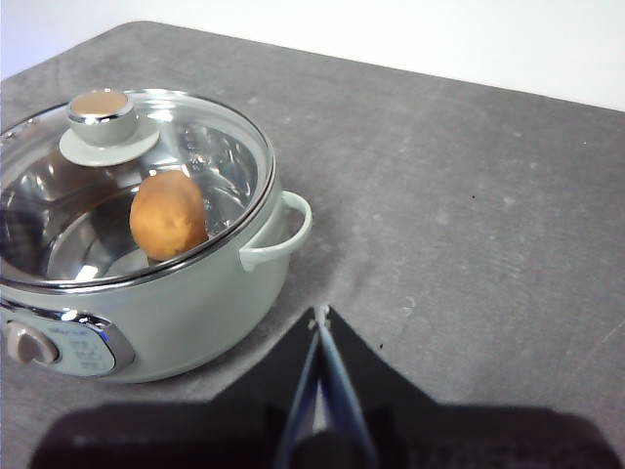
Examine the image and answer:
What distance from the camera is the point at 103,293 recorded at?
269 mm

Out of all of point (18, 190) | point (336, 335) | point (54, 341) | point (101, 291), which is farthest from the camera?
point (18, 190)

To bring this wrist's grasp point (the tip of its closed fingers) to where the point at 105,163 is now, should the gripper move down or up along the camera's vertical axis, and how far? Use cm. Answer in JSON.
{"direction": "up", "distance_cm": 7.4}

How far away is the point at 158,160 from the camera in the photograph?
0.42 m

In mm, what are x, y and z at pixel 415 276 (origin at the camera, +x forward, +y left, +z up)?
(447, -97, -43)

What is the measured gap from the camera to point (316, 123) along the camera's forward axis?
65.1 centimetres

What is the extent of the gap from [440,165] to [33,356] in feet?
1.57

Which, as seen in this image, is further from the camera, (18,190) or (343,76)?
(343,76)

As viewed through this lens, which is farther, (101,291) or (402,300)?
(402,300)

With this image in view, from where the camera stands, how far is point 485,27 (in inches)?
26.44

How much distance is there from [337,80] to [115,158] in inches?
20.13

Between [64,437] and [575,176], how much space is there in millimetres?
615

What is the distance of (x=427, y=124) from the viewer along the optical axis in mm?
643

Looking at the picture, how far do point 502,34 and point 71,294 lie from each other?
67.4 centimetres

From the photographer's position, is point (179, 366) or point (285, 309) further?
point (285, 309)

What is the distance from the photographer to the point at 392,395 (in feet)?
0.27

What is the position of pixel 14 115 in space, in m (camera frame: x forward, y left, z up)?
(0.681, 0.473, 0.182)

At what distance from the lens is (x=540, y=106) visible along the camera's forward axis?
0.67 meters

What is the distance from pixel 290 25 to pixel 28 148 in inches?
22.65

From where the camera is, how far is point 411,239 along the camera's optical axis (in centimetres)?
48.2

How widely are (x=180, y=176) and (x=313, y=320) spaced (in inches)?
12.42

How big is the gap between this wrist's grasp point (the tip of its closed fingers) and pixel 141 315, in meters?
0.20

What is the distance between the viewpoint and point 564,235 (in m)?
0.48

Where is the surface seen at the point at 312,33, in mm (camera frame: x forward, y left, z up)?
(806, 13, 364)

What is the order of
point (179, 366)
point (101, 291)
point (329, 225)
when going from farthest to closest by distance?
point (329, 225) > point (179, 366) > point (101, 291)

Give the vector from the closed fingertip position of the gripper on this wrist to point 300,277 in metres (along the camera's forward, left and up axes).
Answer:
(0.315, 0.020, -0.019)

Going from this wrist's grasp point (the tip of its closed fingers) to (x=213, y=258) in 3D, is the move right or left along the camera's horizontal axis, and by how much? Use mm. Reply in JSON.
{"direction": "left", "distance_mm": 72}
